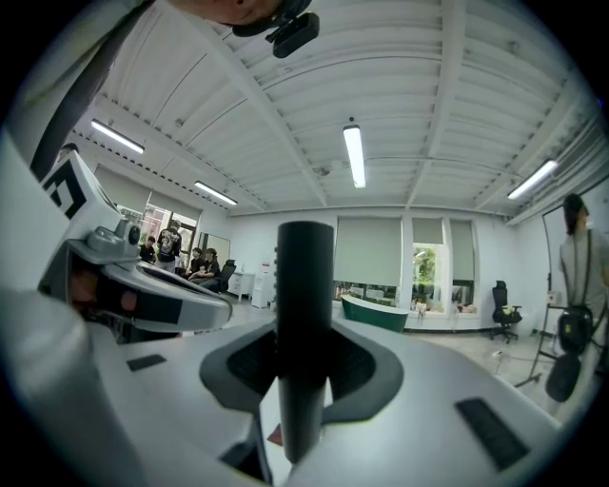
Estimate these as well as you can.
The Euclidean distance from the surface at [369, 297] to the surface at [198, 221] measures 5.54 metres.
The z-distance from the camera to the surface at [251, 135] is 1.78 metres.
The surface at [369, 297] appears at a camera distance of 3.08 metres.
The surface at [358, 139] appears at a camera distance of 1.36 metres.
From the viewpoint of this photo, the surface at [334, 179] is 2.71 metres away.
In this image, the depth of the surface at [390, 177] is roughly 2.33 metres.
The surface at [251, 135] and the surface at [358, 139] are 1.54 metres apart.
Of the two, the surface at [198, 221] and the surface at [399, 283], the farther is the surface at [198, 221].
